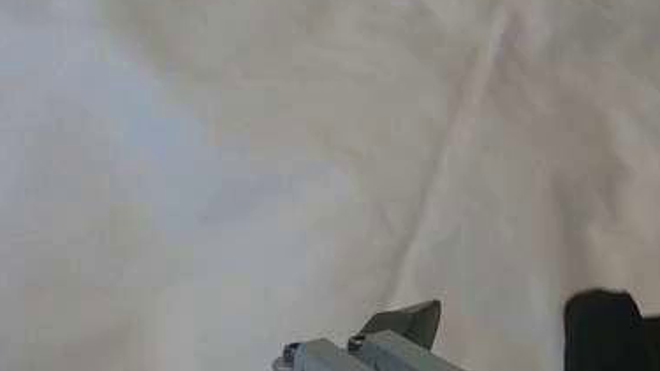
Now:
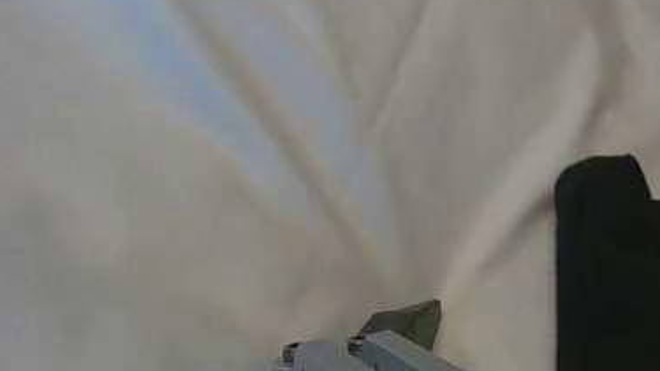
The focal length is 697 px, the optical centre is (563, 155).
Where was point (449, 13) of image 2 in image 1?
[459, 167]
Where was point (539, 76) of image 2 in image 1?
[538, 212]
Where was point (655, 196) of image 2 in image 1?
[644, 308]
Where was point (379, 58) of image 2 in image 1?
[402, 222]
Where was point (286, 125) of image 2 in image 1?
[331, 294]
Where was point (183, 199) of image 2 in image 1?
[259, 369]
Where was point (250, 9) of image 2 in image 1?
[299, 194]
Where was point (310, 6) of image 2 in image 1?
[346, 182]
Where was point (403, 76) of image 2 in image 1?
[423, 234]
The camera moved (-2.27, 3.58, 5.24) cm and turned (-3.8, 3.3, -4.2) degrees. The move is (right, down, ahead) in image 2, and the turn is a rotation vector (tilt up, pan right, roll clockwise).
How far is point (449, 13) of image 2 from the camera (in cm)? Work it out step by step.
Match in image 1: (459, 167)
Lens distortion: small
Corrected for the turn = (459, 167) rotated by (3.8, -3.3, 4.2) degrees = (418, 111)
Parallax in y = 111 - 13 = 98 px
Pixels from centre = 111 - 155 = -44 px
Depth = (focal length * move down - pixels from centre * move ahead) / parallax = (697 * 3.58 - (-44) * 5.24) / 98 = (2495.26 - (-230.56)) / 98 = 2725.82 / 98 = 27.8 cm
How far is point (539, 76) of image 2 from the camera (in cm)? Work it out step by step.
Match in image 1: (538, 212)
Lens distortion: small
Corrected for the turn = (538, 212) rotated by (3.8, -3.3, 4.2) degrees = (495, 162)
Parallax in y = 162 - 76 = 86 px
Pixels from centre = 162 - 155 = 7 px
Depth = (focal length * move down - pixels from centre * move ahead) / parallax = (697 * 3.58 - 7 * 5.24) / 86 = (2495.26 - 36.68) / 86 = 2458.58 / 86 = 28.6 cm
